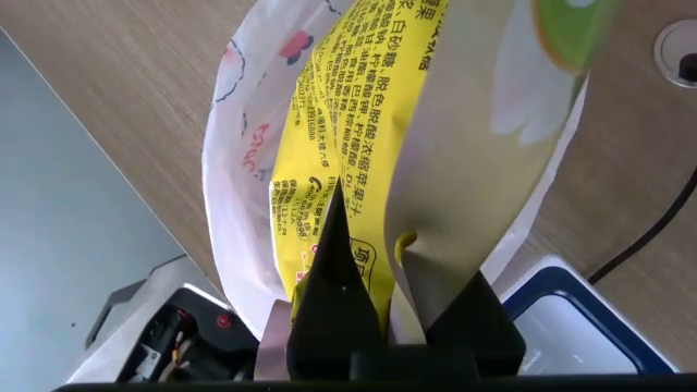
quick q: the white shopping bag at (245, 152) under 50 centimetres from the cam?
Yep.
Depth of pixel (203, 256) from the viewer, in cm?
About 29.3 centimetres.
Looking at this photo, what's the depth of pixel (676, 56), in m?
About 0.277 metres.
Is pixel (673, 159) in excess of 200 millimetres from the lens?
Yep.
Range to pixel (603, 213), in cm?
About 26.2 centimetres.
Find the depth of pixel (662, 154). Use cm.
About 26.3 centimetres.
